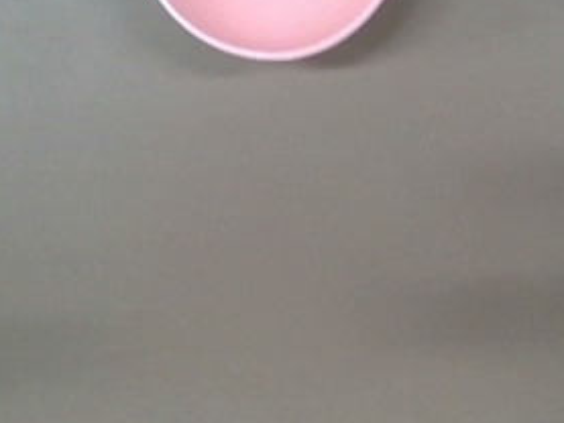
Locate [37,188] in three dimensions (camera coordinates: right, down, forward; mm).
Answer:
(-147, -15, 491)

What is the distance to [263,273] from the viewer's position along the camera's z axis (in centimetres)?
48.6

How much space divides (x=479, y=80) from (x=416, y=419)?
0.708ft

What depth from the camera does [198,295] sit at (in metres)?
0.494

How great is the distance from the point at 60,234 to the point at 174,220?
0.072 meters

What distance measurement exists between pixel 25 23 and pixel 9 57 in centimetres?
2.3

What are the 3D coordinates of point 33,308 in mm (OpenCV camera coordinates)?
(-155, 60, 508)

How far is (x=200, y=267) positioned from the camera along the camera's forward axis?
49.0 centimetres

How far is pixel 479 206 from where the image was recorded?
1.515ft

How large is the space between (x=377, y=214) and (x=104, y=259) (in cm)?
17.0

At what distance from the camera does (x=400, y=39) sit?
446 mm

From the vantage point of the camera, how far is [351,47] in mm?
450

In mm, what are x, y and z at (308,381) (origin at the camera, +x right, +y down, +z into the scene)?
(17, 106, 498)

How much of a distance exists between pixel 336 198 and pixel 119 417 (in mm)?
202

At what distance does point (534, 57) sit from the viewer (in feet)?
1.440

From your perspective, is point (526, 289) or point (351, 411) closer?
point (526, 289)

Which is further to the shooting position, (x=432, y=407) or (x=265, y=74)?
(x=432, y=407)

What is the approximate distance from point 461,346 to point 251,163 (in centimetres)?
17.1

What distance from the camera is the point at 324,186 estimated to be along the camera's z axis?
1.541ft

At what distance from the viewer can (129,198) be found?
1.592 feet
